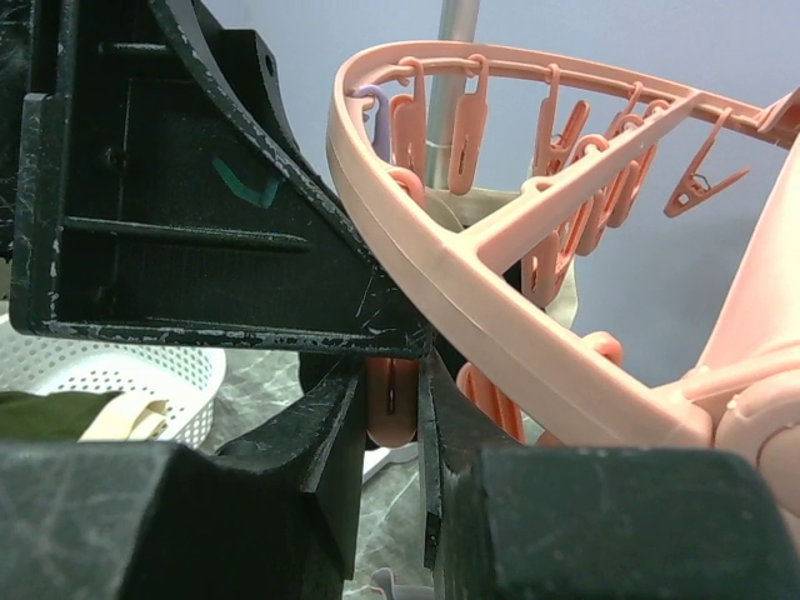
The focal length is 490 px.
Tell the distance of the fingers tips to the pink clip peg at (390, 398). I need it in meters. about 0.047 m
